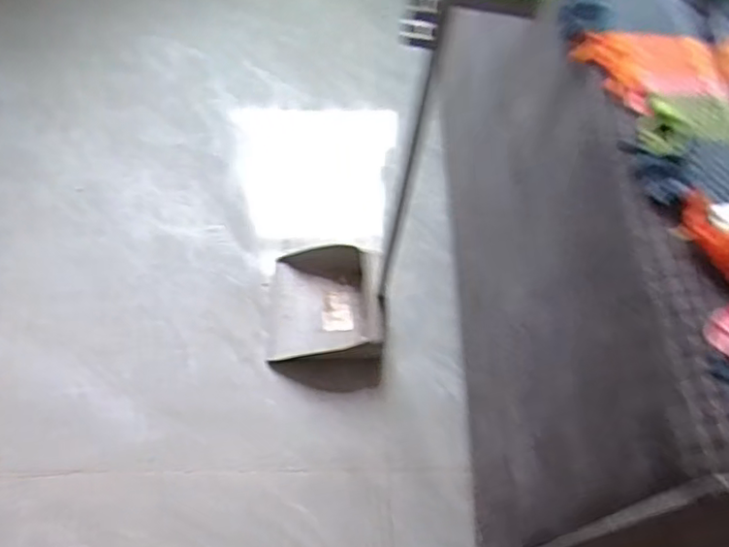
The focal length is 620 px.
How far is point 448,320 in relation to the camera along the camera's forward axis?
1.43 meters

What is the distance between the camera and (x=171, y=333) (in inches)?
51.76

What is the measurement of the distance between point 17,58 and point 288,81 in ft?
2.44

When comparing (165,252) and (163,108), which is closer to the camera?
(165,252)

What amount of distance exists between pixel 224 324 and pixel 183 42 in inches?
36.37

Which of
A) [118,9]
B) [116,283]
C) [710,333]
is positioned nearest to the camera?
[710,333]

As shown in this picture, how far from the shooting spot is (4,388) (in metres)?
1.21

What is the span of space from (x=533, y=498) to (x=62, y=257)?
1113 millimetres

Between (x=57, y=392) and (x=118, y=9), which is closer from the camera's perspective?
(x=57, y=392)

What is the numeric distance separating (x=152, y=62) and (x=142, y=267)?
67.2 centimetres

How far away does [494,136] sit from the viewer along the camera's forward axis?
3.481ft

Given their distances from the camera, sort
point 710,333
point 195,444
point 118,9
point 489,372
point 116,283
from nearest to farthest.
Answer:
point 710,333
point 489,372
point 195,444
point 116,283
point 118,9

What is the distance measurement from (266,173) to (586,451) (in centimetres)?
111.3

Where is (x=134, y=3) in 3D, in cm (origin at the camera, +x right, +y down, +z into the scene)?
(-68.0, -79.5, 183.7)

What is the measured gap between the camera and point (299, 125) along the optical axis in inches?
65.28

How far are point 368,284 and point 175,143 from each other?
2.227ft

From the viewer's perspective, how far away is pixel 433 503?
1.17m

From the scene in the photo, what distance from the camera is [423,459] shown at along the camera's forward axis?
120.8 cm

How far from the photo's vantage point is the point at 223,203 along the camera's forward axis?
1.50 m

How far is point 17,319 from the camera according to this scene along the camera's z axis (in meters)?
1.28

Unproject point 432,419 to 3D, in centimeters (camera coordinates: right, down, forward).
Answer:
(13.6, 29.3, 124.8)

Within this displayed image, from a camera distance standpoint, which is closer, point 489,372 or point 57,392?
point 489,372

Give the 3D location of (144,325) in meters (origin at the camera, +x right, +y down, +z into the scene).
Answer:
(-0.472, 0.112, 1.319)
